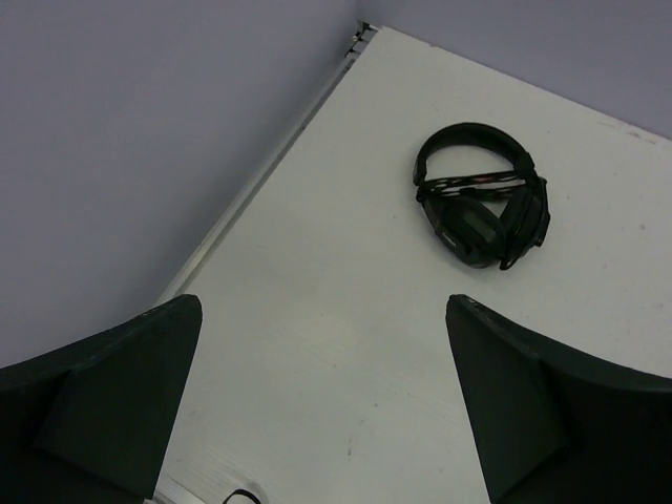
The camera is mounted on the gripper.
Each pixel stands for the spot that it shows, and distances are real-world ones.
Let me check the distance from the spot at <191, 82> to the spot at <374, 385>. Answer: 37.6 centimeters
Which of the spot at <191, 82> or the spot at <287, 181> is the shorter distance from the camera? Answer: the spot at <191, 82>
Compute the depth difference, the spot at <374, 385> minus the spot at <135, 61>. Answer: 10.9 centimeters
